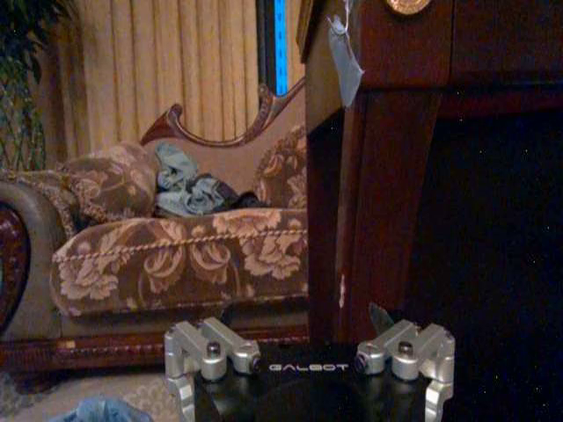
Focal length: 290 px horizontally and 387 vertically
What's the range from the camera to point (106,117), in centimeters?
240.2 centimeters

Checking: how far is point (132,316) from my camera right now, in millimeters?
1032 millimeters

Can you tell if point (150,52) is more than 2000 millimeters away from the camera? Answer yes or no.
Yes

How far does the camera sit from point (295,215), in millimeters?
999 millimeters

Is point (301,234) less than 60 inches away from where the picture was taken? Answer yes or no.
Yes

